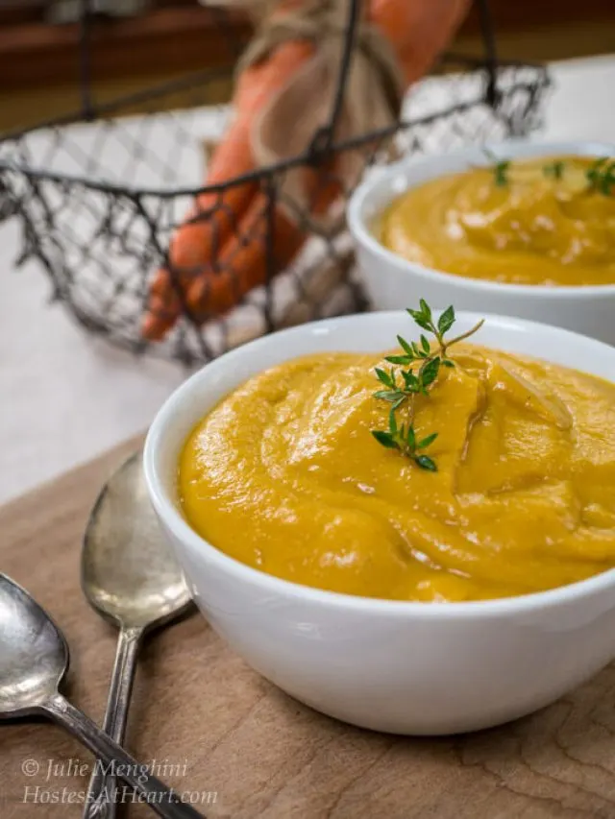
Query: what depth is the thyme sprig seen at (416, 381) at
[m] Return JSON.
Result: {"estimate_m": 0.352}
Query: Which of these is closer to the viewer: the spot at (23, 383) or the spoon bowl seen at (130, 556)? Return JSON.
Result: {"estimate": "spoon bowl seen at (130, 556)"}
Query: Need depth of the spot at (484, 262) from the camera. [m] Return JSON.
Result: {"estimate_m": 0.459}
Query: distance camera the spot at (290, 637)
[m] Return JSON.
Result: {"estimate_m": 0.327}
